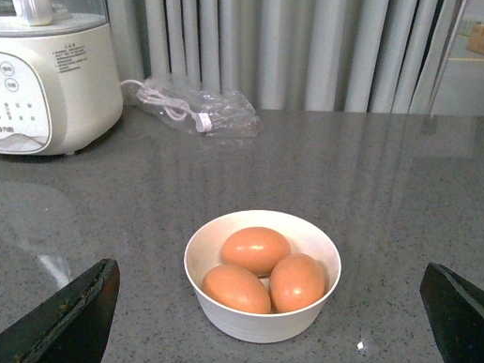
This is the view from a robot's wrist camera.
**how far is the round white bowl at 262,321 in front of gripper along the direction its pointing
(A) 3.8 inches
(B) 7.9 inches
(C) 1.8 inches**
(A) 3.8 inches

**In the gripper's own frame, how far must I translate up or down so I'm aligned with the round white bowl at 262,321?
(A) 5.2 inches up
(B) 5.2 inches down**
(B) 5.2 inches down

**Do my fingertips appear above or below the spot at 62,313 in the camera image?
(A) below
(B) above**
(B) above

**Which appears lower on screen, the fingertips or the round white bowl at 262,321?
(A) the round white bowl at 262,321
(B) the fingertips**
(A) the round white bowl at 262,321

